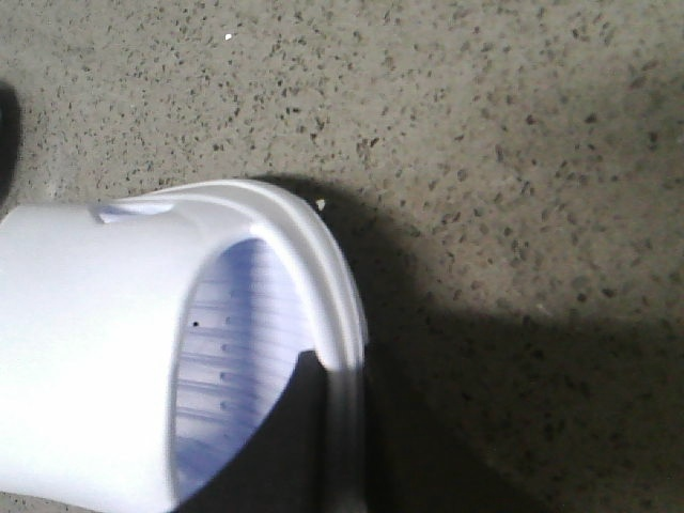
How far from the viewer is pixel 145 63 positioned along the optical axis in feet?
0.725

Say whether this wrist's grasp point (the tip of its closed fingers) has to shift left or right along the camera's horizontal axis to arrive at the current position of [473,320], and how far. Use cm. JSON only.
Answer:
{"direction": "right", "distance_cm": 3.2}

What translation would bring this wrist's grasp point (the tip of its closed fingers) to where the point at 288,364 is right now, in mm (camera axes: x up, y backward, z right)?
(-1, -26, -17)

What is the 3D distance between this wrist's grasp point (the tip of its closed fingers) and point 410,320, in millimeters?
35

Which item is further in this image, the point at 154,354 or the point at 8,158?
the point at 8,158

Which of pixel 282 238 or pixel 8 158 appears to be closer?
pixel 282 238

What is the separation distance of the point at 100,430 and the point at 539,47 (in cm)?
13.8

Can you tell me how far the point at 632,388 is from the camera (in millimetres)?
116

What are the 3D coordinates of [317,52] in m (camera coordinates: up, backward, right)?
(0.063, -0.172, -0.009)

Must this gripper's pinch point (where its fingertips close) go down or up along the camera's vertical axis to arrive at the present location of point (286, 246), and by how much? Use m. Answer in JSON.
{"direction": "up", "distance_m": 0.032}

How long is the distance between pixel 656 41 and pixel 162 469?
14.4 centimetres

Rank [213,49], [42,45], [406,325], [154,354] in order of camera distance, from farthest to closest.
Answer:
[42,45], [213,49], [406,325], [154,354]

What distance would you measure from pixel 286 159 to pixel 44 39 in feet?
0.589

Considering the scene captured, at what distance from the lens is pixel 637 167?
11.9cm

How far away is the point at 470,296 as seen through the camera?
0.449 ft

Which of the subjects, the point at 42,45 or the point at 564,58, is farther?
the point at 42,45

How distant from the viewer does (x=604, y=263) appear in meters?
0.121

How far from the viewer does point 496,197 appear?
136mm

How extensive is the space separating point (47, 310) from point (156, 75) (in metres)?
0.125

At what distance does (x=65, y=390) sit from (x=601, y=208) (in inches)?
5.06

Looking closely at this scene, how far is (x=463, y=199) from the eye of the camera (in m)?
0.141

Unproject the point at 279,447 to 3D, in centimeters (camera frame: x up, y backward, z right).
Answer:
(-2.9, -7.7, -1.0)

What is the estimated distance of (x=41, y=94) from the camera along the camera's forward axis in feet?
0.867

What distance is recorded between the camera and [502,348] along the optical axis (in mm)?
131

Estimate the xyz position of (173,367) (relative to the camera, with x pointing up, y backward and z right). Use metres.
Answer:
(-0.026, -0.113, -0.037)

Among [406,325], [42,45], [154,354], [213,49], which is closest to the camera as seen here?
[154,354]

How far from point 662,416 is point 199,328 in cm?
11.7
